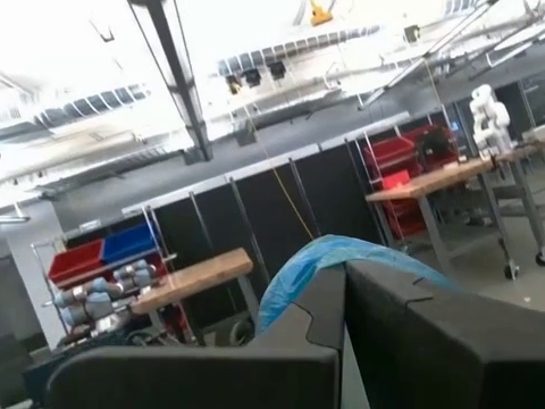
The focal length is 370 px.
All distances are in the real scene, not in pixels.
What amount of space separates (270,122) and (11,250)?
3.451 meters

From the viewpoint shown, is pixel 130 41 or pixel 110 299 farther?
pixel 130 41

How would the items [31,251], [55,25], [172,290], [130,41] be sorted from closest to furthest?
[172,290]
[55,25]
[130,41]
[31,251]

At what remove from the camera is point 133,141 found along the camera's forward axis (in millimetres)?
4471

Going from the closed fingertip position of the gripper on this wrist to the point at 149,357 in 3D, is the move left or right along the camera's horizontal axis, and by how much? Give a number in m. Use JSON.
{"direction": "left", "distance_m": 0.033}

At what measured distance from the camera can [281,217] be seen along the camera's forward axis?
188.64 inches

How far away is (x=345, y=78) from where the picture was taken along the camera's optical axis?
470.9 cm

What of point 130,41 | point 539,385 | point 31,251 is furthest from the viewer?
point 31,251

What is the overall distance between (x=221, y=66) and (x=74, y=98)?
150.5 centimetres

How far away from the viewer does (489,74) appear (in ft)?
15.841

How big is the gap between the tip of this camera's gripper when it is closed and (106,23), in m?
3.554

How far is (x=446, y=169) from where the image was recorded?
3307 millimetres

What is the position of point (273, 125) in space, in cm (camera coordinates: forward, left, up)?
(495.6, -2.2, 105.6)

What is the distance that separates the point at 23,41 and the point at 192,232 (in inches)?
99.23

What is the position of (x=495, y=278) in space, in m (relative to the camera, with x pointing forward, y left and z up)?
(2.876, -1.856, -0.618)

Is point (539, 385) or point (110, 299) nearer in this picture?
point (539, 385)

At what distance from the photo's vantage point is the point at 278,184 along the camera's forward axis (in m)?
4.816

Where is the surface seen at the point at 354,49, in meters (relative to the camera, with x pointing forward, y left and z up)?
(4.731, -1.084, 2.027)

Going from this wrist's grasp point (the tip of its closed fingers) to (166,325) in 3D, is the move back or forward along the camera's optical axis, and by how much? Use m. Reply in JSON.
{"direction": "forward", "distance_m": 2.449}

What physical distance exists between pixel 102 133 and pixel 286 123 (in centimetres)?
220.5

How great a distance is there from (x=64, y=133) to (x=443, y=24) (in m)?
4.794

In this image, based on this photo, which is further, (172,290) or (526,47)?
(526,47)

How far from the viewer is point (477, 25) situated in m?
4.646

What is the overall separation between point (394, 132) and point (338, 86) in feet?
3.091

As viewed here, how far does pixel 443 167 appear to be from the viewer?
3.618m

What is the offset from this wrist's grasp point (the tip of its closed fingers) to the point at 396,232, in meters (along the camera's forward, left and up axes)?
(3.805, -1.345, -0.284)

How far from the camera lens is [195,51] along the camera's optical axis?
378.3 cm
